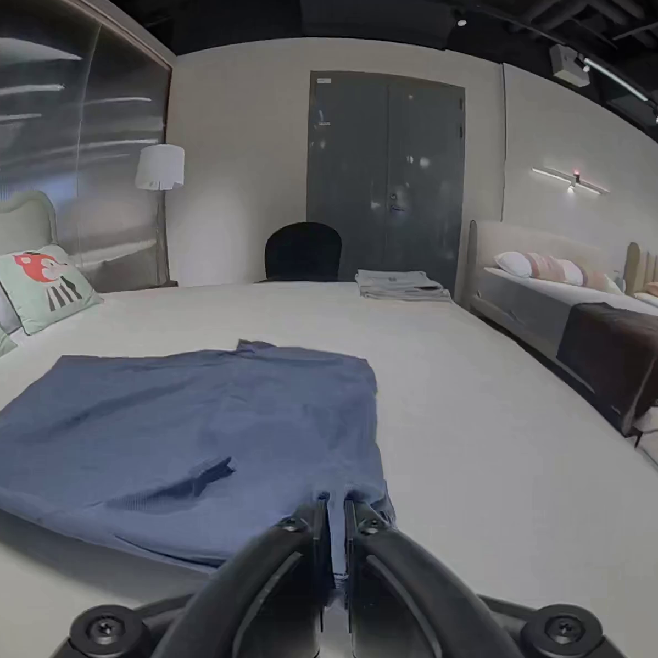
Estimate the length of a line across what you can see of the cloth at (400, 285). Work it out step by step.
True span ≈ 29.0 cm
Opposite edges: (358, 284), (442, 286)
Span in the image = √((442 − 358)² + (286 − 284)²) = 84 px
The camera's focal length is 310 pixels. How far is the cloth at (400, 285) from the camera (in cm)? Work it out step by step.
Distance = focal length × true span ÷ span in the image = 310 × 29.0 ÷ 84 = 107.0 cm
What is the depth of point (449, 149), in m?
2.286
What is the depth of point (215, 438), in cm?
26.5
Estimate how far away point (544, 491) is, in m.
0.259
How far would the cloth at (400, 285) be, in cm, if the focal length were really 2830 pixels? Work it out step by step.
Distance = focal length × true span ÷ span in the image = 2830 × 29.0 ÷ 84 = 977.0 cm
